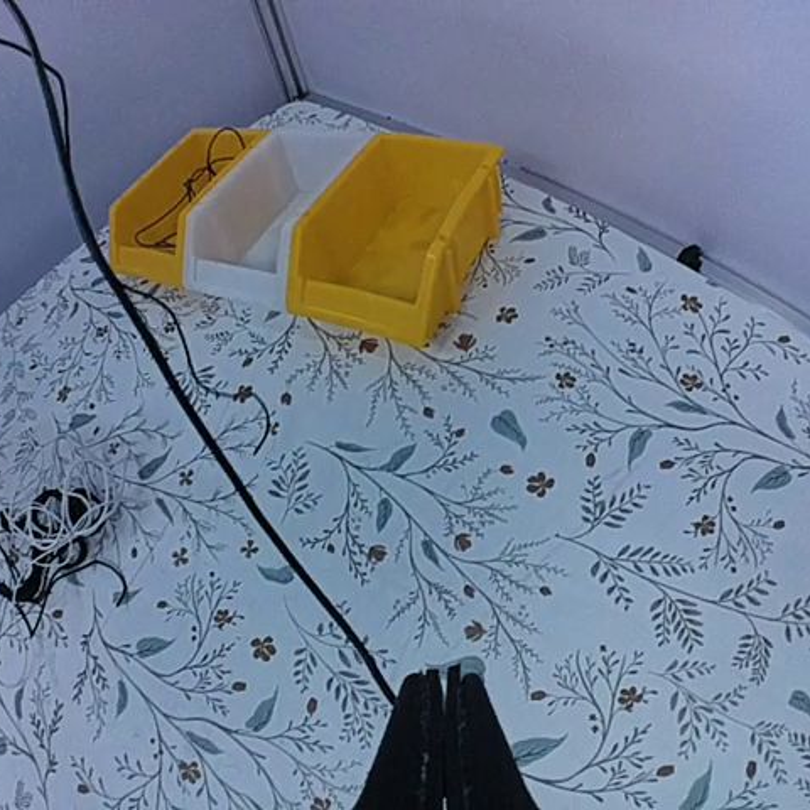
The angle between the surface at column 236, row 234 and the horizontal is 88 deg.
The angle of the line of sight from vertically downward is 35 deg.
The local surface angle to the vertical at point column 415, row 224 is 88 deg.
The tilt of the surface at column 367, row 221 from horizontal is 87 deg.
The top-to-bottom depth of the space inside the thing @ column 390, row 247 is 75 mm.
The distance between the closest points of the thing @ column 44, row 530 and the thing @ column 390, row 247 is 190 mm.
